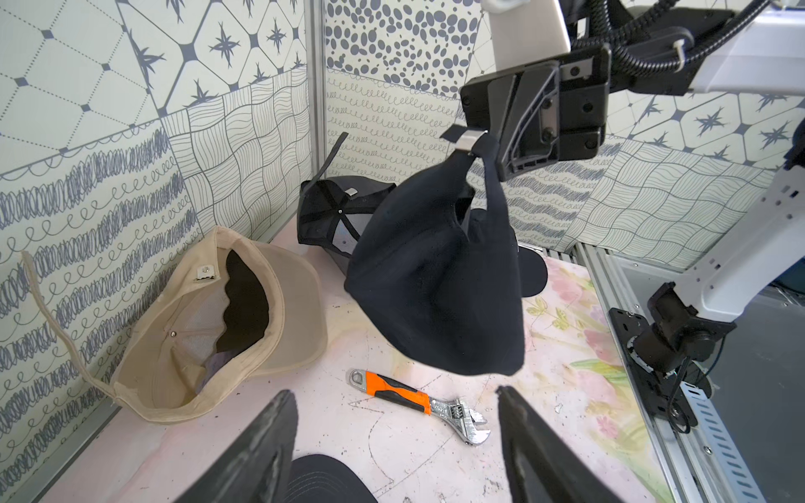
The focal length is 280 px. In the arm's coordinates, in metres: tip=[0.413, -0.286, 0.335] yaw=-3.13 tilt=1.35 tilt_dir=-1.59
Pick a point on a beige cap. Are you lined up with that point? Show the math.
Beige cap: at (245, 304)
Where the gripper would land if lowered vertically: below the picture
Error right in the picture ≈ -0.209 m
Error up in the picture ≈ 0.244 m
Picture right, in the arm's axes = (cos(yaw), sin(yaw)) = (cos(-3.13), sin(-3.13)) = (-1.000, -0.012)
Picture up, in the arm's axes = (-sin(yaw), cos(yaw)) = (0.012, -1.000)
Move = error right × picture right + error up × picture up = -0.209 × (-1.000, -0.012) + 0.244 × (0.012, -1.000) = (0.212, -0.241) m
Target = tip + move = (0.413, -0.286) + (0.212, -0.241) = (0.625, -0.527) m
Distance to move = √(0.212² + (-0.241)²) = 0.321 m
Lined up (within 0.02 m)? 0.321 ≥ 0.02, so no
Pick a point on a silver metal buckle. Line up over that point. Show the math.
Silver metal buckle: at (467, 139)
Where the gripper would land if lowered vertically: below the picture
Error right in the picture ≈ 0.043 m
Error up in the picture ≈ 0.139 m
Picture right, in the arm's axes = (cos(yaw), sin(yaw)) = (cos(-3.13), sin(-3.13)) = (-1.000, -0.012)
Picture up, in the arm's axes = (-sin(yaw), cos(yaw)) = (0.012, -1.000)
Move = error right × picture right + error up × picture up = 0.043 × (-1.000, -0.012) + 0.139 × (0.012, -1.000) = (-0.041, -0.140) m
Target = tip + move = (0.413, -0.286) + (-0.041, -0.140) = (0.372, -0.426) m
Distance to move = √((-0.041)² + (-0.140)²) = 0.146 m
Lined up to begin with (within 0.02 m)? 0.146 ≥ 0.02, so no
